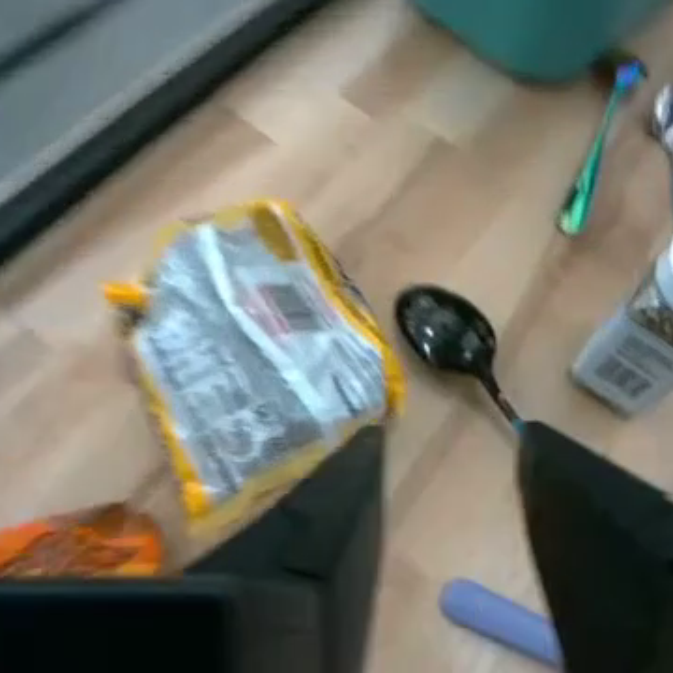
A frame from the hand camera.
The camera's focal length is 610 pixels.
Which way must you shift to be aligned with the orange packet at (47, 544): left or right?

left

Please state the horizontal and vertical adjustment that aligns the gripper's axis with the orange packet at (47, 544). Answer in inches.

5.3 in to the left, 3.3 in down

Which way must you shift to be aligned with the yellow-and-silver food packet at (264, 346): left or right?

left

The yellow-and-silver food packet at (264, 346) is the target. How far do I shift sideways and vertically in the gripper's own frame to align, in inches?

2.7 in to the left, 1.5 in down

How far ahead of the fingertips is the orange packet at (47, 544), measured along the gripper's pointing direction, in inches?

3.0 in

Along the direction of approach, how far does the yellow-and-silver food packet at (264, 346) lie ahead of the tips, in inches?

6.1 in

